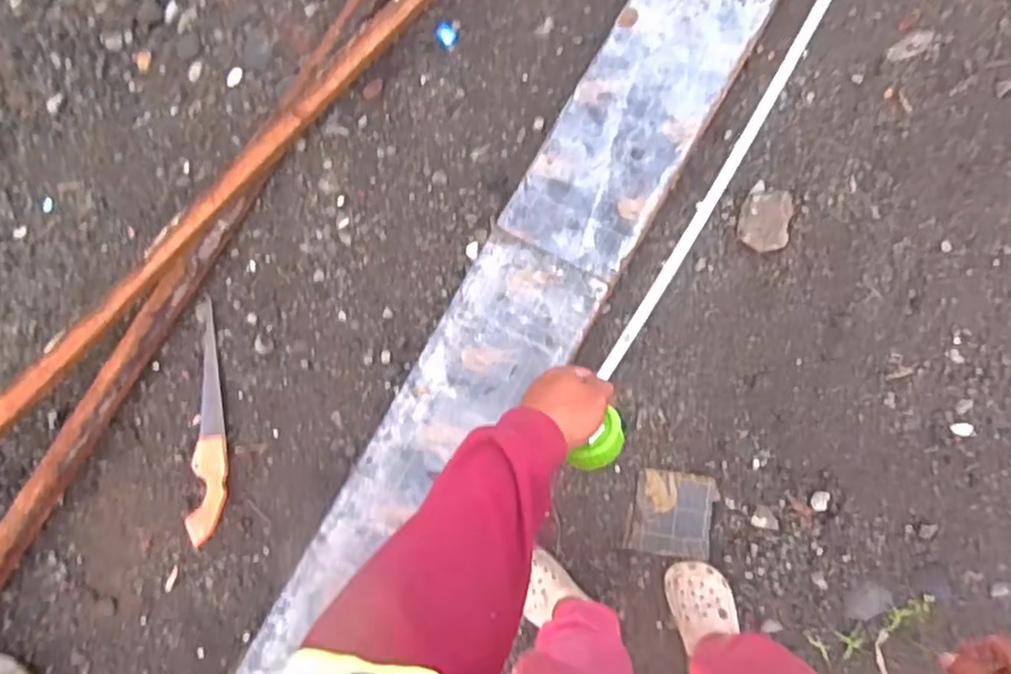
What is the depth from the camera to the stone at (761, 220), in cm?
131.0
